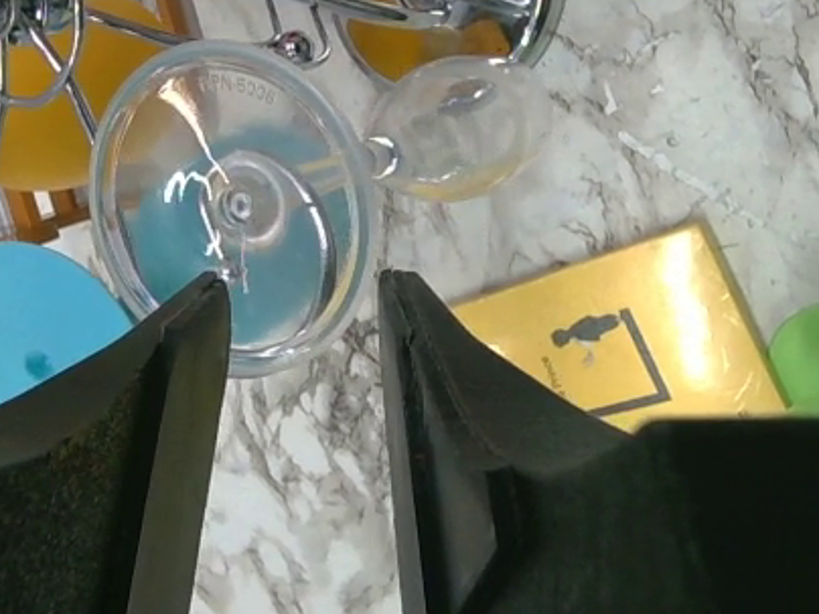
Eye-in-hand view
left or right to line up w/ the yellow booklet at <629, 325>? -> From what I can see, right.
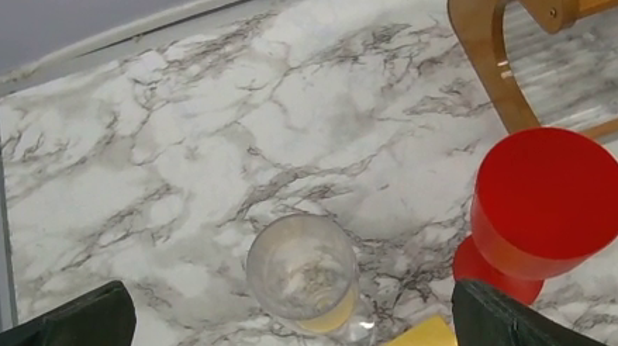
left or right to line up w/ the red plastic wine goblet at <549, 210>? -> From what I can see, right.
